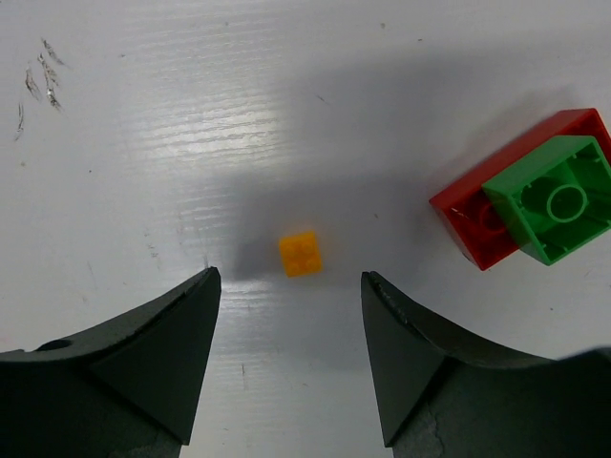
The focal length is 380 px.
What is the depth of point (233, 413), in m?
0.20
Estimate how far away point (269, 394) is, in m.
0.19
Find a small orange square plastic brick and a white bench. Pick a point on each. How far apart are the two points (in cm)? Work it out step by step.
Small orange square plastic brick: at (301, 254), depth ≈ 16.4 cm
White bench: at (143, 114), depth ≈ 15.5 cm
Gap in the image plane ≈ 8.8 cm
Depth gap = 16.4 - 15.5 = 0.9 cm
Straight-line distance = √(gap in the image plane² + depth gap²) = √(8.8² + 0.9²) = 8.8 cm
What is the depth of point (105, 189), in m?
0.16
